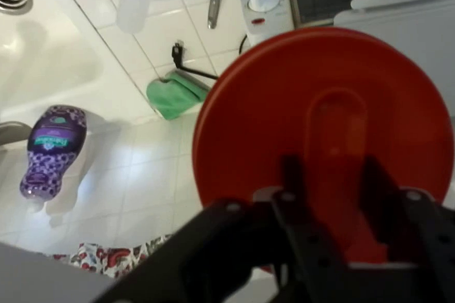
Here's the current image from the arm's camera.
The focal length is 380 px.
Shove the purple soap bottle near (x=55, y=152) toward the red lid: does it go left or right in this picture?
1: right
2: left
Answer:
1
Which should a helper touch first if told to work through the objects from left to right in this photo, the purple soap bottle near (x=55, y=152) or the red lid?
1: the purple soap bottle
2: the red lid
Answer:
1
A time-of-flight sensor at the camera times light round trips. Which gives the shorter round trip: the red lid or the purple soap bottle near (x=55, y=152)?
1: the red lid
2: the purple soap bottle
Answer:
1
Ranking the objects by how close they appear to the image's bottom edge, closest first, does the purple soap bottle near (x=55, y=152) rank above the red lid?
1: no
2: yes
Answer:
2
Cropping slivers off the image's upper edge, which object is lost sooner, the purple soap bottle near (x=55, y=152) or the red lid?
1: the purple soap bottle
2: the red lid
Answer:
2
